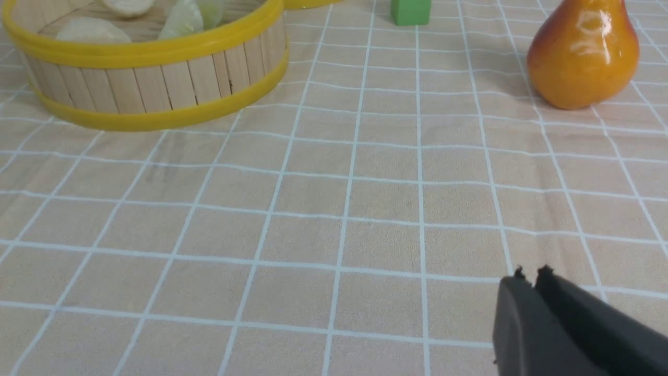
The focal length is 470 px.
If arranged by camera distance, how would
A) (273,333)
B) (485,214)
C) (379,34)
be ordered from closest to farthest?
(273,333)
(485,214)
(379,34)

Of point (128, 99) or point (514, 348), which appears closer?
point (514, 348)

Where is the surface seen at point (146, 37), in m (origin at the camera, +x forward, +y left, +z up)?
(0.421, 0.175, 0.141)

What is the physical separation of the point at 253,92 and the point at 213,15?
0.269 feet

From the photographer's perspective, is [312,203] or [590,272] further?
[312,203]

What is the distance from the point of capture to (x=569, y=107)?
39.4 centimetres

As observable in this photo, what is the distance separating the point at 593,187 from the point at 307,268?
20.6 cm

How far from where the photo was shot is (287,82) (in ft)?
1.405

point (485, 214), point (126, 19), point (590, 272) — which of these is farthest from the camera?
point (126, 19)

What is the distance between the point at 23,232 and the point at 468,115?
0.328 meters

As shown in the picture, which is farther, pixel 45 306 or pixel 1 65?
pixel 1 65

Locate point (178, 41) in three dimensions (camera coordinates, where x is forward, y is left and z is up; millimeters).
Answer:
(337, 118, 110)

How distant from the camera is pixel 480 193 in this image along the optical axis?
1.055 ft

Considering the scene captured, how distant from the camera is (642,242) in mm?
292

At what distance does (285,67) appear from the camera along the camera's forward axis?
1.441 ft

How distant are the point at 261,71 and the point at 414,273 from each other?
223 millimetres

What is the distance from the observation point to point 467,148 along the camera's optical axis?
35.8 centimetres

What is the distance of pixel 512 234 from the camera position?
0.967 feet

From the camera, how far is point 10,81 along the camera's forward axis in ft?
1.409

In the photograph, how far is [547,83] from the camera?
0.388 m

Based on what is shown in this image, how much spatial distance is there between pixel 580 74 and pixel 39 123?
427 mm

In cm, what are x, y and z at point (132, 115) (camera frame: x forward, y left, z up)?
(36.1, 16.1, 6.2)

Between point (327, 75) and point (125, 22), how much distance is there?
19.1cm
